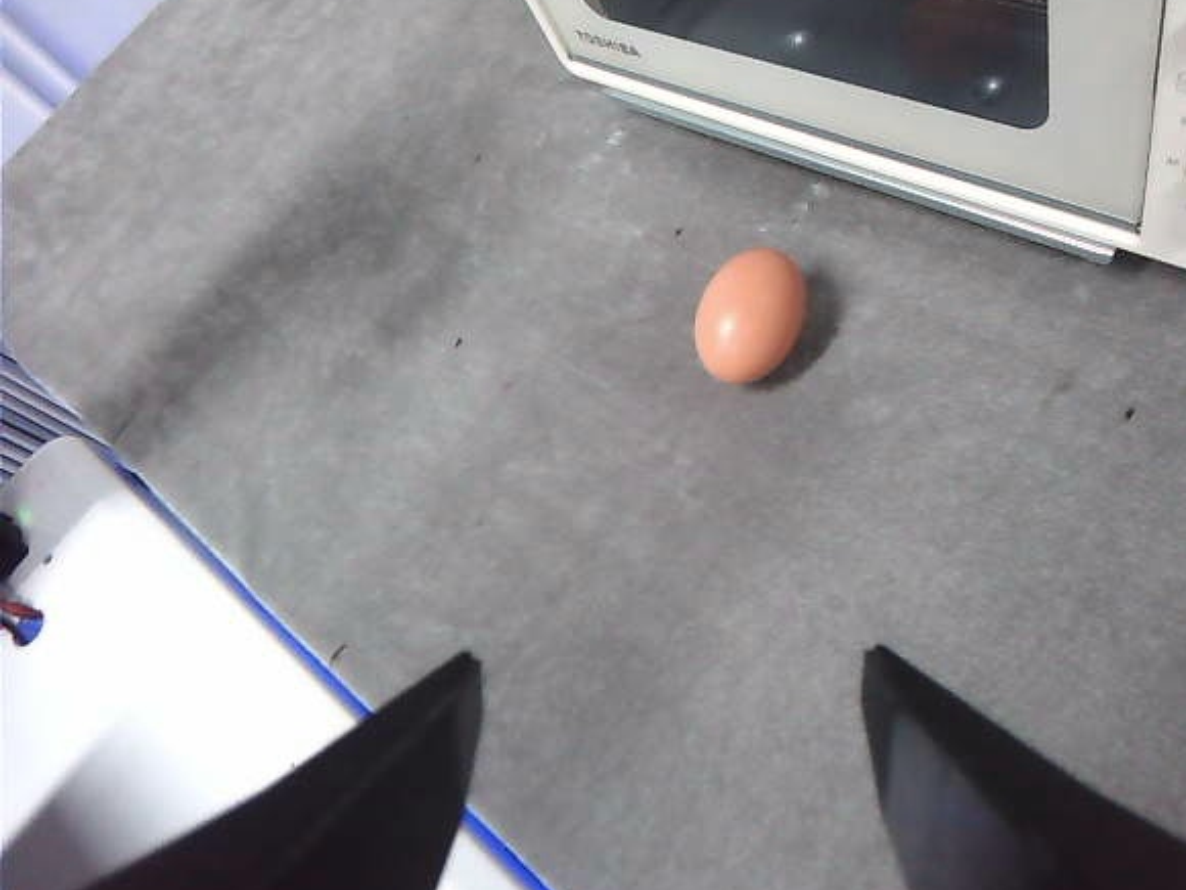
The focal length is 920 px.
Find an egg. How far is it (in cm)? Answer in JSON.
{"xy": [751, 305], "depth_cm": 36.3}
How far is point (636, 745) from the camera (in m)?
0.340
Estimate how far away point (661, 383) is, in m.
0.408
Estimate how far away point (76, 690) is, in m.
0.447
